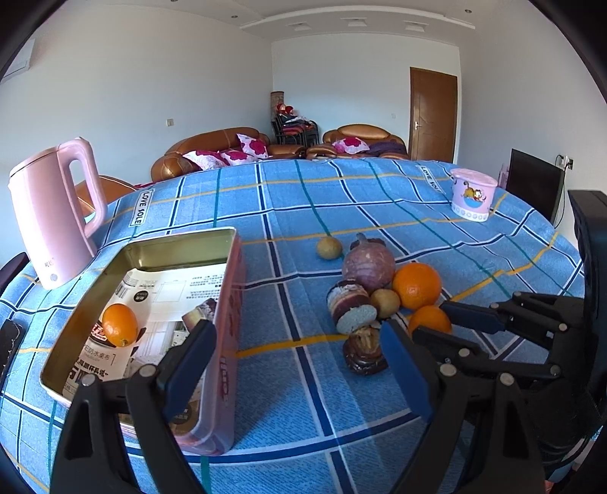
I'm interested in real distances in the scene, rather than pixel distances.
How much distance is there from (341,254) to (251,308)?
12.2 centimetres

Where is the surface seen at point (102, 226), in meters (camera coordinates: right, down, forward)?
(-0.394, -0.068, 0.345)

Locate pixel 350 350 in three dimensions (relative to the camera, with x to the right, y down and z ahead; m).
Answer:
(0.036, 0.061, 0.144)

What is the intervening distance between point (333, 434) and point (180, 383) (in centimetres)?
9.5

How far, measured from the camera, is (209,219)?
13.47 inches

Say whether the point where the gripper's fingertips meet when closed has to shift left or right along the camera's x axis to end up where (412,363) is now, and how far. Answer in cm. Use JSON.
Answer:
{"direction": "right", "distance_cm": 4.4}

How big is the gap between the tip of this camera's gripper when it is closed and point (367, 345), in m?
0.052

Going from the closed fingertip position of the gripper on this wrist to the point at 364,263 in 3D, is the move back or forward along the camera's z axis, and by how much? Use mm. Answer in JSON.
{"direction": "forward", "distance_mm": 55}

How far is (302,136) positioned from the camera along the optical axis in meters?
3.445

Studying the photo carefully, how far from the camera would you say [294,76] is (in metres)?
3.347

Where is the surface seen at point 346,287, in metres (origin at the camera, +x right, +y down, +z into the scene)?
(0.038, 0.021, 0.173)

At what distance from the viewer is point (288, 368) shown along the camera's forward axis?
5.85 inches

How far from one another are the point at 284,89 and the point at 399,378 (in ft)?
15.748

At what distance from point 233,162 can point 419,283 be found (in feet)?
8.172

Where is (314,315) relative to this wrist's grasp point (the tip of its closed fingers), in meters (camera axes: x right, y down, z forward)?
(0.015, 0.011, 0.058)

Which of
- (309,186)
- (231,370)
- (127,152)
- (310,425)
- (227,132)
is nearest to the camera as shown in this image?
(310,425)

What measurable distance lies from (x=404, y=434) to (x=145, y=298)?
0.856 feet

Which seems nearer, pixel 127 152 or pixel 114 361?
pixel 114 361

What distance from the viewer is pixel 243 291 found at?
0.216m

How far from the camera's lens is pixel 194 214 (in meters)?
0.352

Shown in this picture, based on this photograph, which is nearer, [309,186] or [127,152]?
[309,186]

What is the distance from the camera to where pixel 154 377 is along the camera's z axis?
0.063 meters

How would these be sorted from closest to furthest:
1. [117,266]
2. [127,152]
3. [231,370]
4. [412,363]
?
[412,363] → [231,370] → [117,266] → [127,152]

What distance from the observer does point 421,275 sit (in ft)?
0.588

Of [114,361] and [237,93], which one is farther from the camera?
[237,93]

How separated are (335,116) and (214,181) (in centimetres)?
406.4

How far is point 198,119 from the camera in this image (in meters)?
2.406
